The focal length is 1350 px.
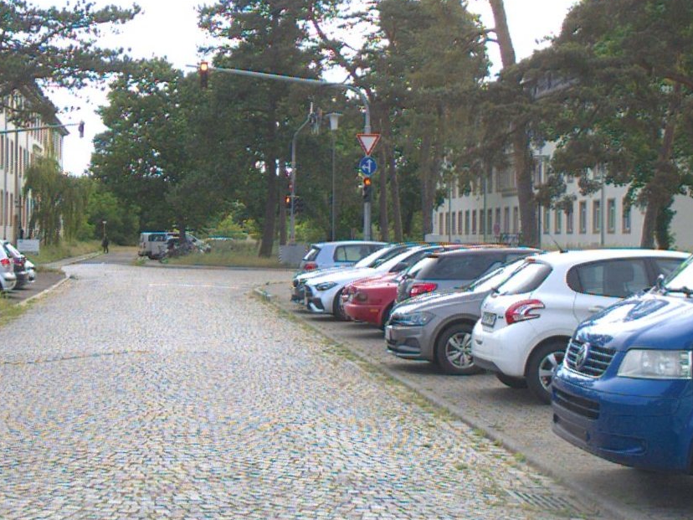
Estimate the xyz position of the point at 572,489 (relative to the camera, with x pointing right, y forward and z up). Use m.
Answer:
(1.53, 9.52, -1.49)

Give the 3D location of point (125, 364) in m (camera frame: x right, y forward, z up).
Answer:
(-2.55, 15.55, -1.16)

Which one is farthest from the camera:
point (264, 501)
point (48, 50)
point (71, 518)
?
point (48, 50)

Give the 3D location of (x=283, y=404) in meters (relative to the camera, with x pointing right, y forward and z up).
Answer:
(-0.59, 12.56, -1.27)

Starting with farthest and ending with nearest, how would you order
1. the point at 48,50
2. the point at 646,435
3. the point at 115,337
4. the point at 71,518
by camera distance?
the point at 48,50 > the point at 115,337 > the point at 646,435 > the point at 71,518

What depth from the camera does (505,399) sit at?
14.1 meters

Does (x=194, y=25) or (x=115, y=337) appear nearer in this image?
(x=115, y=337)

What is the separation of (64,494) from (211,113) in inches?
2574

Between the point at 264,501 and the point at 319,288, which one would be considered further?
the point at 319,288

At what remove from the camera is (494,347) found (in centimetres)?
1435

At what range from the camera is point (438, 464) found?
385 inches

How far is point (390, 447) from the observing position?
1027 cm

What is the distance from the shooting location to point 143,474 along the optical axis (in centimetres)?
868

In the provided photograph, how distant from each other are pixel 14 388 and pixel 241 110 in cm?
5917

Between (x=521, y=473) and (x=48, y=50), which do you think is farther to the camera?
(x=48, y=50)

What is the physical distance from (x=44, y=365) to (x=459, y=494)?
26.4 feet

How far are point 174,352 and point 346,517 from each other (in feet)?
32.5

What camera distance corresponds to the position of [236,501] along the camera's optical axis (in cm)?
804

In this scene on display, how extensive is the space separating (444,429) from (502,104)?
2168 centimetres

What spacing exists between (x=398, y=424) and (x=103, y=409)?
2557 millimetres

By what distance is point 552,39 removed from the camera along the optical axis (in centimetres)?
3550

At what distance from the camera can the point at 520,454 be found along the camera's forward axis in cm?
1077

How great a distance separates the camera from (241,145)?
72.2 metres
